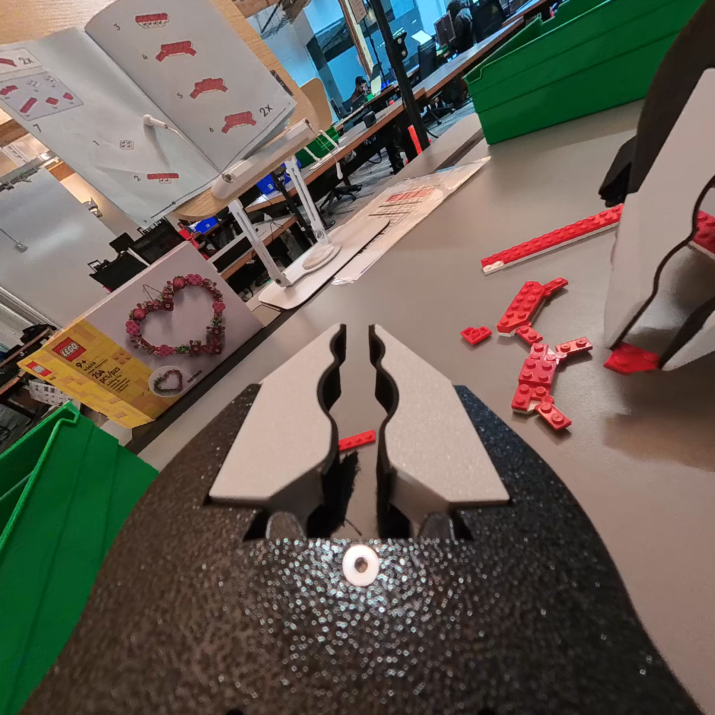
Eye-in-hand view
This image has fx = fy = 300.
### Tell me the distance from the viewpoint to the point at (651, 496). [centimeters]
around 11.9 cm

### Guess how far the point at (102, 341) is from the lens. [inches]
around 13.4 in

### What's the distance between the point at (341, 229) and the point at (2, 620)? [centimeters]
around 58.3 cm

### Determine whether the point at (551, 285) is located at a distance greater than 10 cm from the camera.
yep

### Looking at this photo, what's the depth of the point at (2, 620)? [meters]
around 0.117 m

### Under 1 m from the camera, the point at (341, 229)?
yep

